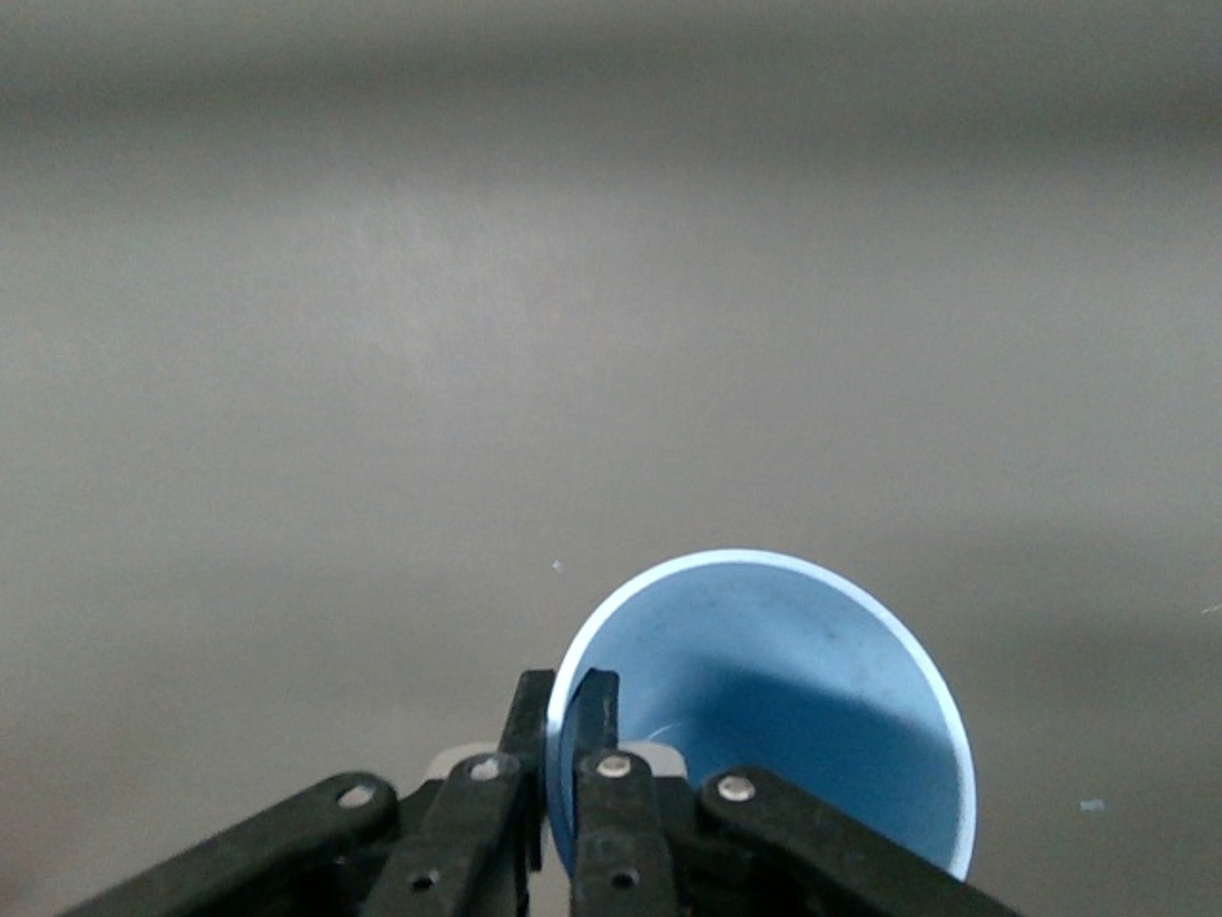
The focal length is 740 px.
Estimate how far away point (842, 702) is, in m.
0.174
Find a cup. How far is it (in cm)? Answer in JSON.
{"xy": [766, 707], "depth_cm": 19.6}
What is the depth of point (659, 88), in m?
0.493
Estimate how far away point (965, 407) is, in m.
0.490
